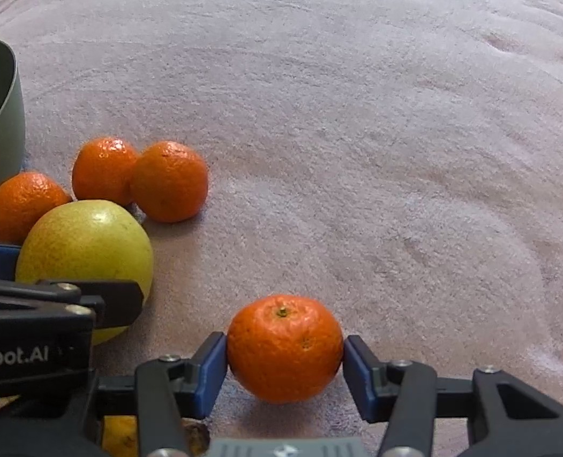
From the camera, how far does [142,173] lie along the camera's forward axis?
0.21 meters

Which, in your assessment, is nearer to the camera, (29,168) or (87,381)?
(87,381)

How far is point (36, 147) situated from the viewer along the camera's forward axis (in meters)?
0.28

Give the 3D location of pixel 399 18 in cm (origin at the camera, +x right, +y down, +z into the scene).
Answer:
(12.7, -22.9, 38.3)

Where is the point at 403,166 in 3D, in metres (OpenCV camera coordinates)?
(0.078, -0.040, 0.250)

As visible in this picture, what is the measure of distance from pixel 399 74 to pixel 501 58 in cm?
13.8

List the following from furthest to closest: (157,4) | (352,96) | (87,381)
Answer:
(157,4)
(352,96)
(87,381)

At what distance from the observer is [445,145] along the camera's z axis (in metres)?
0.26

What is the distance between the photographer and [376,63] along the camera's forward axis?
32.3 centimetres

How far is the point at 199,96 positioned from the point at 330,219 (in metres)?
0.15

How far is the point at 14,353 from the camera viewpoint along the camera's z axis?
7.1 cm

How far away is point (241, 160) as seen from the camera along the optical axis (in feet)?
0.84

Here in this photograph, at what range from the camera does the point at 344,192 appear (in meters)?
0.24

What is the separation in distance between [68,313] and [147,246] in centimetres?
9.4

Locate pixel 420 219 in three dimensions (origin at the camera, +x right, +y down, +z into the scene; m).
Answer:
(0.081, -0.006, 0.225)

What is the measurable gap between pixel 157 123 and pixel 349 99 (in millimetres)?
144

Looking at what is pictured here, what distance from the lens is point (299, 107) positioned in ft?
0.93

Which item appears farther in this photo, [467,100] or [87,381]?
[467,100]

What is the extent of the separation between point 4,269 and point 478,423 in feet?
0.62

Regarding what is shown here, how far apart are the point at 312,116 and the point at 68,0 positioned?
0.47 metres

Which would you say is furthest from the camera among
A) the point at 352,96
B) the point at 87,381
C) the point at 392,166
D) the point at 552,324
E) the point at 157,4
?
the point at 157,4

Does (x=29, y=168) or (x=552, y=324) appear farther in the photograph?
(x=29, y=168)

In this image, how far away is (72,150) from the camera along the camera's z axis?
270 millimetres
